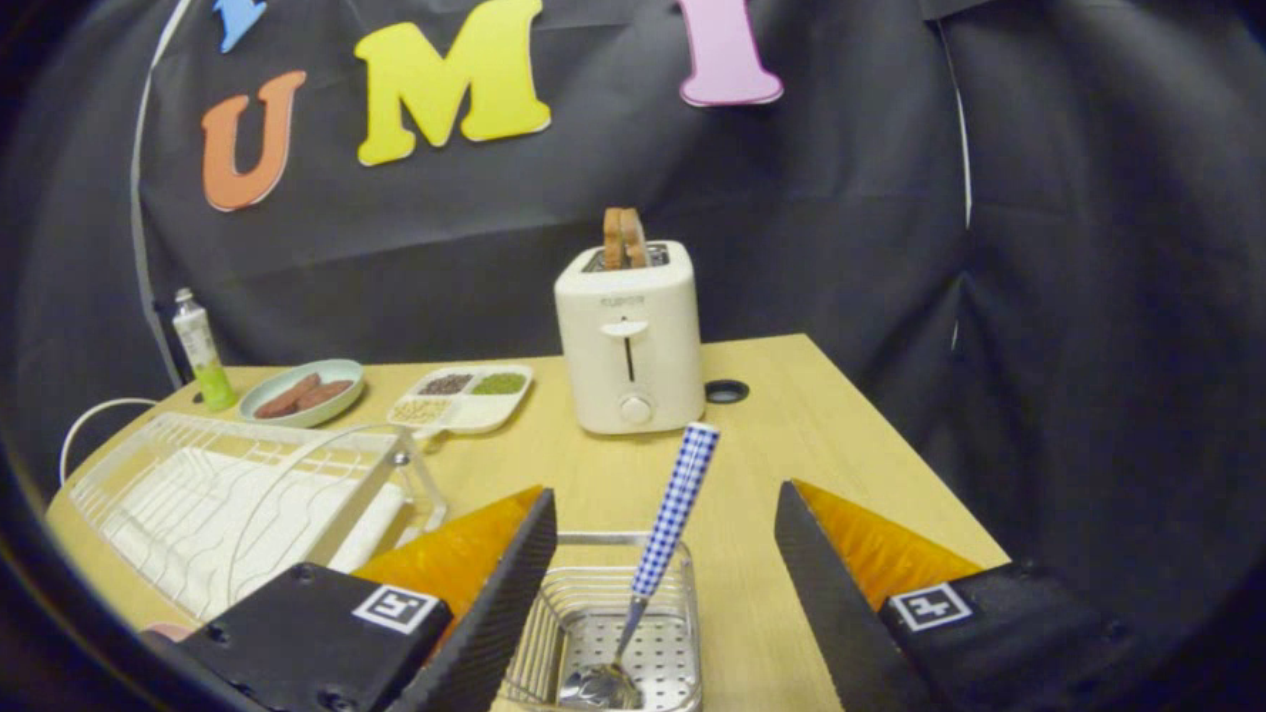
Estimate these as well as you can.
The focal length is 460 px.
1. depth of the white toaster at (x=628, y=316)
35.4cm.
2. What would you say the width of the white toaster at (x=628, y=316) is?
11.3cm.
